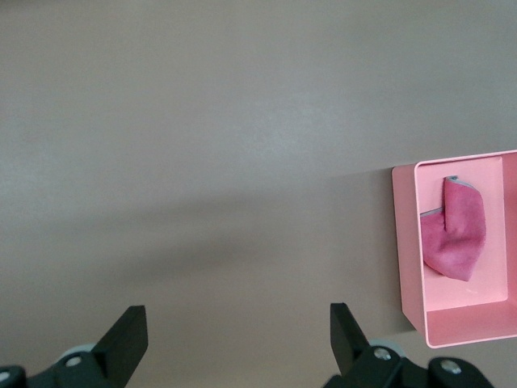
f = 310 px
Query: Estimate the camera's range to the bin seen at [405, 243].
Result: About 56.7 cm.
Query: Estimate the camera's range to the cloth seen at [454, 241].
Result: About 57.9 cm.
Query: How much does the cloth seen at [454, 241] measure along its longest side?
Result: About 17.5 cm.
